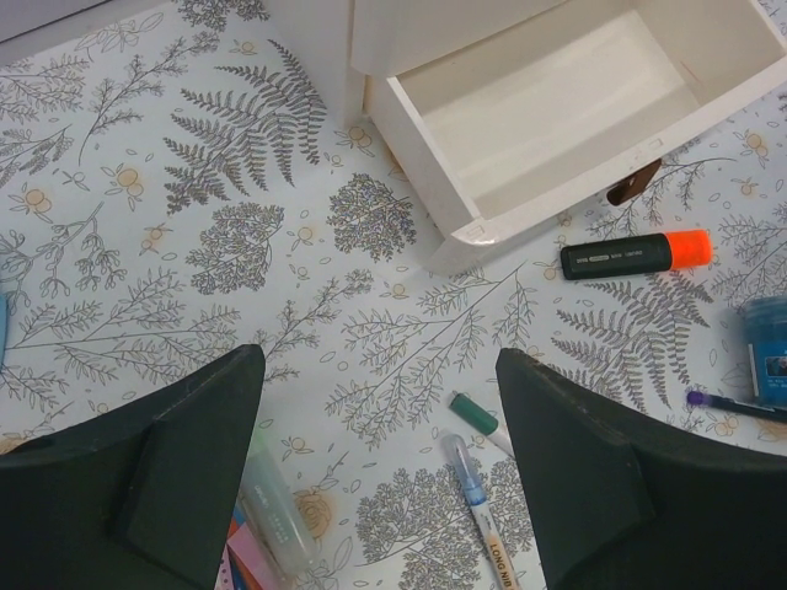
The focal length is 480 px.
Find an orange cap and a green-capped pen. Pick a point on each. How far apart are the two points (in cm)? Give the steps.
Orange cap: at (690, 248), depth ≈ 33.3 cm
Green-capped pen: at (474, 416), depth ≈ 30.6 cm
Gap across the image ≈ 19.1 cm
Depth gap = 33.3 - 30.6 = 2.7 cm
Distance = √(gap across the image² + depth gap²) = √(19.1² + 2.7²) = 19.3 cm
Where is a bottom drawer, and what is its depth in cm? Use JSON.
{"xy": [578, 111], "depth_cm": 35.0}
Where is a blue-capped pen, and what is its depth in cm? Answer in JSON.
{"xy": [474, 479], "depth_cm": 29.4}
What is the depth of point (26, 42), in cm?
32.4
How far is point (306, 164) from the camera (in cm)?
33.0
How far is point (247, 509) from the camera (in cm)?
27.8
